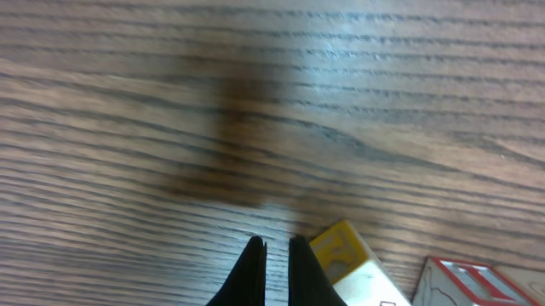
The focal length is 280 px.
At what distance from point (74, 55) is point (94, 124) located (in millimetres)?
25

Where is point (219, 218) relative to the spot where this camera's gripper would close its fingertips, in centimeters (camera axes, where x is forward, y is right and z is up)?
(1.9, -2.1, 0.7)

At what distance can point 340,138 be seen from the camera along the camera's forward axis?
109mm

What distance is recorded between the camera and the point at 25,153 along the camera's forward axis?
0.347 feet

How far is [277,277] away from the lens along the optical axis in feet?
0.398

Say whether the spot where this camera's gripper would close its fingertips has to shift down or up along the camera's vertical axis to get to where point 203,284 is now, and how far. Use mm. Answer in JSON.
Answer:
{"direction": "down", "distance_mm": 24}

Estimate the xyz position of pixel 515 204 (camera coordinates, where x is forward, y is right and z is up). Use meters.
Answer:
(0.117, 0.104, -0.022)

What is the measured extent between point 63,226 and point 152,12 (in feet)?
0.304

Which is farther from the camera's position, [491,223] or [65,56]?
[491,223]

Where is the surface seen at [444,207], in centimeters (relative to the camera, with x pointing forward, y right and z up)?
(11.7, 7.3, -2.3)

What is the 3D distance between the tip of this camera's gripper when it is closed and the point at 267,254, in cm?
2.5

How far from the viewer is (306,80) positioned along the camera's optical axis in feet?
0.339

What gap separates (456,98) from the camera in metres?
0.107

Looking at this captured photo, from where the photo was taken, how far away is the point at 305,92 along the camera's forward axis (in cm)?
10.4

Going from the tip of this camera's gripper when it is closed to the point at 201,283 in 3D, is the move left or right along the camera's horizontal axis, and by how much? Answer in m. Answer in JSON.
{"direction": "left", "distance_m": 0.031}

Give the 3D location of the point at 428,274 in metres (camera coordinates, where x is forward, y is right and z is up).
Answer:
(0.118, 0.067, -0.052)

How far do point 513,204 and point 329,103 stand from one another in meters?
0.092

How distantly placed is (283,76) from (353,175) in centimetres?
4.8

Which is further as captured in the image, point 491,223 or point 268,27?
point 491,223

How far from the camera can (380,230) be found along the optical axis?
118 millimetres

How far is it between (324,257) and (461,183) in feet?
0.216

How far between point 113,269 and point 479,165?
160 millimetres

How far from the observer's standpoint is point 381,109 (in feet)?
0.350

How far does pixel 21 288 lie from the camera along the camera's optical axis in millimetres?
118
